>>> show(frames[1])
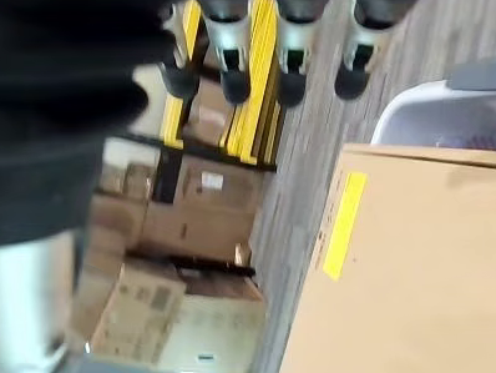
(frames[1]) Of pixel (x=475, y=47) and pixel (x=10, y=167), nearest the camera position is pixel (x=10, y=167).
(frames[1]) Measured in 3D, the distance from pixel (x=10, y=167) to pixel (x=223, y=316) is 1708 millimetres.
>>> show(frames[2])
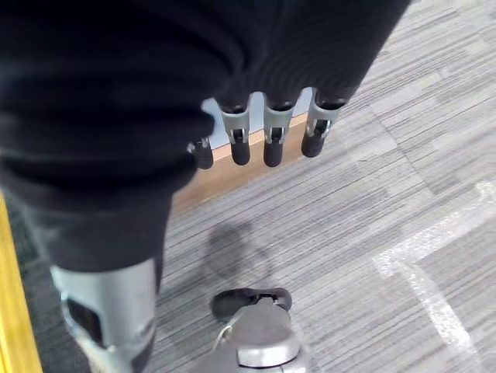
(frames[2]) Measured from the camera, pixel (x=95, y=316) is 69 millimetres away.
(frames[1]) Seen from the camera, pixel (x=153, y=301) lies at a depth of 1555 millimetres.
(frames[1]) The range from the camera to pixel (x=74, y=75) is 65 millimetres.
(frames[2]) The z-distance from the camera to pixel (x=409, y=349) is 509 millimetres.
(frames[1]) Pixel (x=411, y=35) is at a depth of 1258 millimetres.
